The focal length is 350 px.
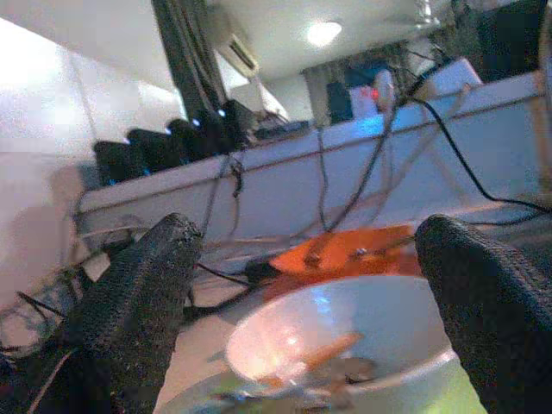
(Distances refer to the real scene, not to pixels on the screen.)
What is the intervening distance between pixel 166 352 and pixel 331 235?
488 mm

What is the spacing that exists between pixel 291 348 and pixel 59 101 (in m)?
0.754

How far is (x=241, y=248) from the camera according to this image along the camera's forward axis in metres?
0.658

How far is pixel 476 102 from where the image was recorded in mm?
550

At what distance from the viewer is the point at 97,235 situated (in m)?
0.692

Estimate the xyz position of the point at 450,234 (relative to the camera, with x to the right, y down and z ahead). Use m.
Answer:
(0.042, 0.006, 0.084)

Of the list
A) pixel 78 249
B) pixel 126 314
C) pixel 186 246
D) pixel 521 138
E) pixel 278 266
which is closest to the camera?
pixel 126 314

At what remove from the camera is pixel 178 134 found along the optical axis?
715 millimetres

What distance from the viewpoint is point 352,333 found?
0.288 meters

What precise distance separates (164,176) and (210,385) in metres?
0.434

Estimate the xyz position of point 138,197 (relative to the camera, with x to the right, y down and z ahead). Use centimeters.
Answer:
(-27.6, -2.1, 68.9)

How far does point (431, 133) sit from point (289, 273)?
34.4 centimetres

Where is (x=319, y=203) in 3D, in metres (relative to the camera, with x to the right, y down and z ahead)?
(0.074, -0.008, 0.619)

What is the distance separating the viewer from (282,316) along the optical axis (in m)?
0.296

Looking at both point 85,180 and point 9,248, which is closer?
point 9,248

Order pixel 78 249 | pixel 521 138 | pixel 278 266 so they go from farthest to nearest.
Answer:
pixel 78 249 > pixel 521 138 > pixel 278 266

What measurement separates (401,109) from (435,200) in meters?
0.162

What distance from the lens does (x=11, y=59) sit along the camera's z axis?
659mm

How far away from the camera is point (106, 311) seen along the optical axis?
61 mm

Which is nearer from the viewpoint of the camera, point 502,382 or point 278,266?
point 502,382

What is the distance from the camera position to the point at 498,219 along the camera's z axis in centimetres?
55.7

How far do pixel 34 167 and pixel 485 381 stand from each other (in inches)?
30.33

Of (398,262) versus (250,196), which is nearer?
(398,262)
